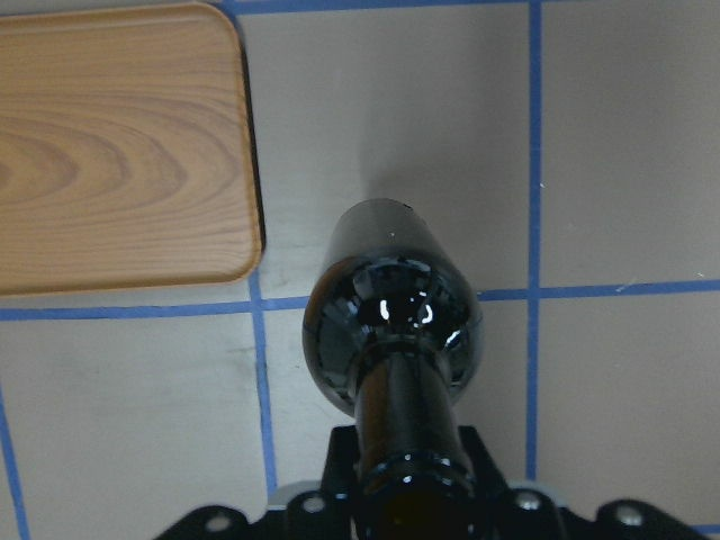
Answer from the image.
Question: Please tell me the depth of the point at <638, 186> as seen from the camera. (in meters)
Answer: Around 0.436 meters.

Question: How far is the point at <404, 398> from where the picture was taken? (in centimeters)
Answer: Maybe 14.1 centimeters.

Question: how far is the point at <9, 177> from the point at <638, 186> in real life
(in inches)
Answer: About 20.6 inches apart.

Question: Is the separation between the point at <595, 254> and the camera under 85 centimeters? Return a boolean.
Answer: True

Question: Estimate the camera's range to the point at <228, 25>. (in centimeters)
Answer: I'd say 40.9 centimeters.

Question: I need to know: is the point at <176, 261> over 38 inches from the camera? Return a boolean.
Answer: False

